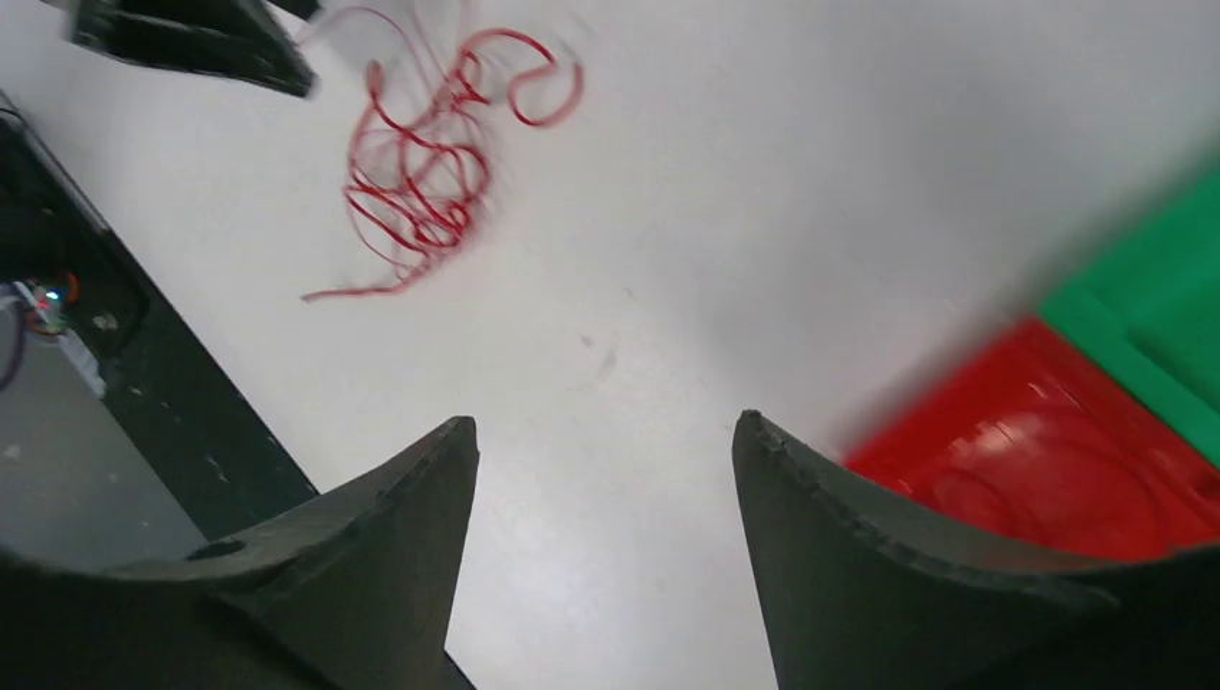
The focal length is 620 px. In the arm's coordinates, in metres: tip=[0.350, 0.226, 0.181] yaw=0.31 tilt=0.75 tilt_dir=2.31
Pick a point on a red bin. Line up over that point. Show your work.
Red bin: pixel (1065, 460)
Spot straight below the gripper: (732, 320)
Gap right in the image ~ 0.135 m
Gap up in the image ~ -0.042 m
Image right, in the arm's axes = (cos(yaw), sin(yaw)) = (cos(0.31), sin(0.31)) = (0.952, 0.305)
Image up, in the arm's axes = (-sin(yaw), cos(yaw)) = (-0.305, 0.952)
Move = gap right * image right + gap up * image up = 0.135 * (0.952, 0.305) + (-0.042) * (-0.305, 0.952) = (0.141, 0.001) m
New position = tip + move = (0.350, 0.226) + (0.141, 0.001) = (0.491, 0.227) m
Length of the move = sqrt(0.141**2 + 0.001**2) = 0.141 m
Lined up already (within 0.02 m)? 0.141 >= 0.02, so no
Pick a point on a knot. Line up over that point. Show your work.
Knot: pixel (425, 173)
Spot straight below the gripper: (732, 320)
Gap right in the image ~ -0.172 m
Gap up in the image ~ 0.072 m
Image right, in the arm's axes = (cos(yaw), sin(yaw)) = (cos(0.31), sin(0.31)) = (0.952, 0.305)
Image up, in the arm's axes = (-sin(yaw), cos(yaw)) = (-0.305, 0.952)
Move = gap right * image right + gap up * image up = -0.172 * (0.952, 0.305) + 0.072 * (-0.305, 0.952) = (-0.186, 0.016) m
New position = tip + move = (0.350, 0.226) + (-0.186, 0.016) = (0.164, 0.242) m
Length of the move = sqrt((-0.186)**2 + 0.016**2) = 0.187 m
Lined up already (within 0.02 m)? 0.187 >= 0.02, so no
